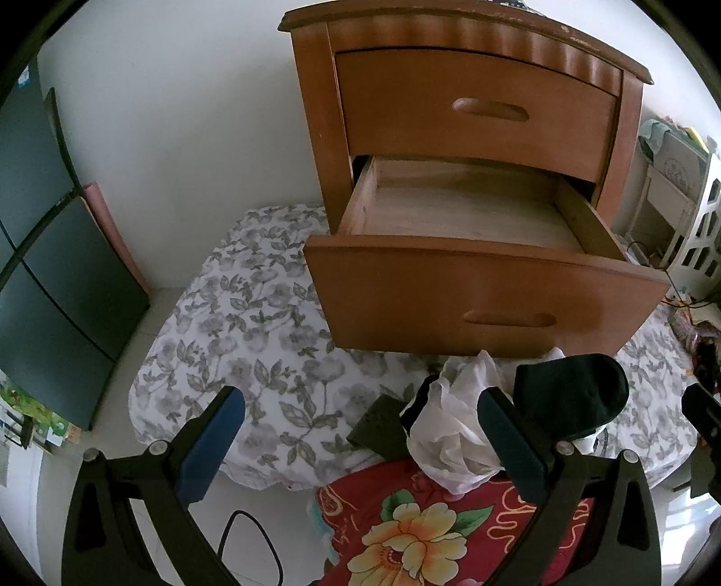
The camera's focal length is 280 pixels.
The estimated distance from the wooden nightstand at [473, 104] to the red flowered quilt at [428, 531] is 17.3 inches.
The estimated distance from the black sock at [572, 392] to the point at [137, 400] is 28.0 inches.
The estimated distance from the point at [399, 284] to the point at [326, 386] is 9.9 inches.
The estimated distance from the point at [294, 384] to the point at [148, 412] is 12.9 inches.
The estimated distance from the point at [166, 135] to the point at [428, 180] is 34.7 inches.
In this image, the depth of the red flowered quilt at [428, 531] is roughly 6.5 inches.
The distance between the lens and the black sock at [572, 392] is 7.8 inches.
